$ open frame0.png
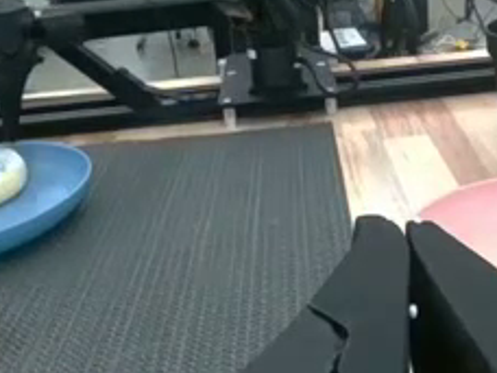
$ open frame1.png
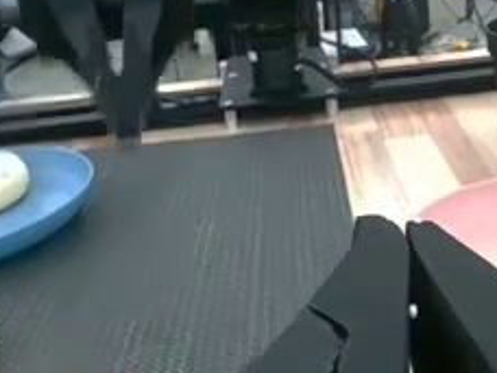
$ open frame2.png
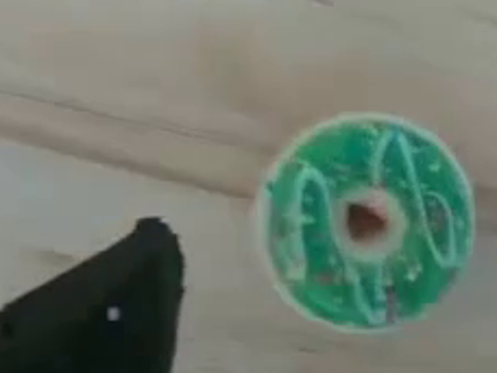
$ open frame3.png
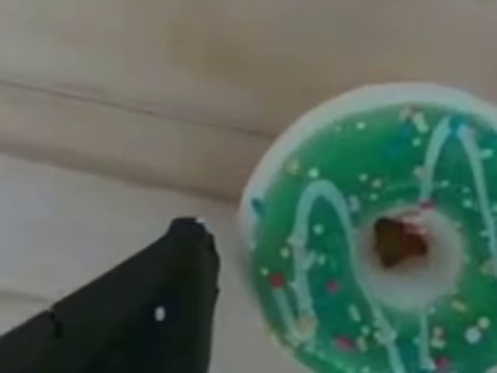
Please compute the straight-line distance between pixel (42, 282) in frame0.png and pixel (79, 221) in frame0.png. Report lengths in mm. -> 87
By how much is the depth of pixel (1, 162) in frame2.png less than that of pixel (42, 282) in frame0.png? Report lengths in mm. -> 320
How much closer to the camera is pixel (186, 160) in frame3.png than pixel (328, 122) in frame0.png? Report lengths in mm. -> 594
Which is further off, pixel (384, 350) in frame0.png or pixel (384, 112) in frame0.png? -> pixel (384, 112) in frame0.png
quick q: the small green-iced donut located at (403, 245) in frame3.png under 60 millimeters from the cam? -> no
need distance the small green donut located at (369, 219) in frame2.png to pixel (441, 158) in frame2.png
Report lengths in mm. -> 21
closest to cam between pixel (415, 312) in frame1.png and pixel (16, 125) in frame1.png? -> pixel (415, 312) in frame1.png
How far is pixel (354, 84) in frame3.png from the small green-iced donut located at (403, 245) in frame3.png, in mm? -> 26
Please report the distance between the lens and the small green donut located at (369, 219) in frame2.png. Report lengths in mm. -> 155
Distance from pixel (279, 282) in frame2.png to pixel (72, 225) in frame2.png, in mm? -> 55
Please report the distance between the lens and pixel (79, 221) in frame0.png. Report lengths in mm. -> 576
